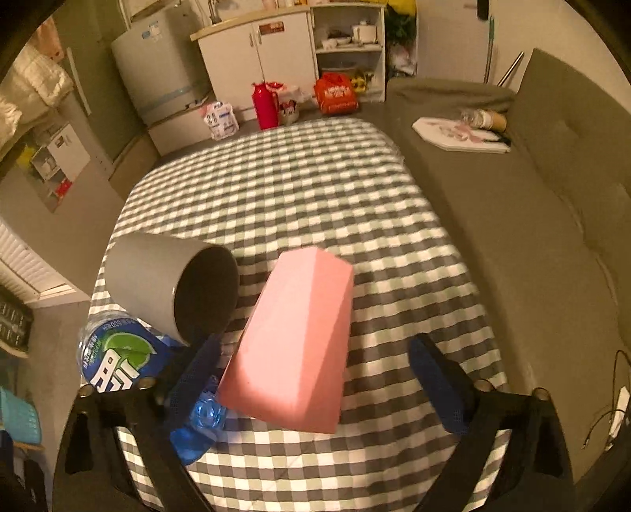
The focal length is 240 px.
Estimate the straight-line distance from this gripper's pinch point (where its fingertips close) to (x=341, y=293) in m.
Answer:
0.024

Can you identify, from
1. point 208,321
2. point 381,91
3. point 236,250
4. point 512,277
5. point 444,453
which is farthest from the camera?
point 381,91

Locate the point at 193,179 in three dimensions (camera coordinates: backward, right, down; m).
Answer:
(-0.282, -0.164, -0.114)

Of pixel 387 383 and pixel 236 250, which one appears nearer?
pixel 387 383

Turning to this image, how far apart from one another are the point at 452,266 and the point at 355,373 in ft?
0.369

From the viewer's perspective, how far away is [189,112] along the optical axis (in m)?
1.225

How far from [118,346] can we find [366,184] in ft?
0.823

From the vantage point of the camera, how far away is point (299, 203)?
0.229 meters

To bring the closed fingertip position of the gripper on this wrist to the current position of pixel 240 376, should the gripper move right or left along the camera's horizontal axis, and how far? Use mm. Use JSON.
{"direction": "left", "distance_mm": 36}

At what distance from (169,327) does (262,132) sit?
0.309 metres

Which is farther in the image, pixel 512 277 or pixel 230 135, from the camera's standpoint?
pixel 230 135

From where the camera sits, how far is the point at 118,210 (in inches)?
40.48

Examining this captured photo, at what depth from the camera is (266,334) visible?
0.112m

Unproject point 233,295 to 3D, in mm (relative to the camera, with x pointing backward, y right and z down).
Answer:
(-175, -62, 24)

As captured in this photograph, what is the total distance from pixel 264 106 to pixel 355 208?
125.5 centimetres

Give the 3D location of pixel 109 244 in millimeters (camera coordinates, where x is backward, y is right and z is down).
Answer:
(-245, -287, -28)

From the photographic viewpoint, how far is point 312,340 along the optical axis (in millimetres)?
108

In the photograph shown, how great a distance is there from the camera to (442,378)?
7.2 centimetres

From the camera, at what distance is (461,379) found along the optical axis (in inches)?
2.68

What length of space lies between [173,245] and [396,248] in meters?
0.165

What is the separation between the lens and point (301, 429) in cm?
8.5

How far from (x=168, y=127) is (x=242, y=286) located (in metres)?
1.751

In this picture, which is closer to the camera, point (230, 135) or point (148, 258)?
point (148, 258)

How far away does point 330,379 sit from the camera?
0.106 meters

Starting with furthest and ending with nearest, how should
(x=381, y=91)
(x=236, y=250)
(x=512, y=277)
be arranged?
(x=381, y=91) → (x=512, y=277) → (x=236, y=250)

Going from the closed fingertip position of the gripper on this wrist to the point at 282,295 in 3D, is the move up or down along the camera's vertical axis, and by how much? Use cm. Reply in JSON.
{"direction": "up", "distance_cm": 2.0}

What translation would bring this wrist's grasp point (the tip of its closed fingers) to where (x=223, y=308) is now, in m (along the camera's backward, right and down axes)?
(-0.040, -0.069, -0.003)
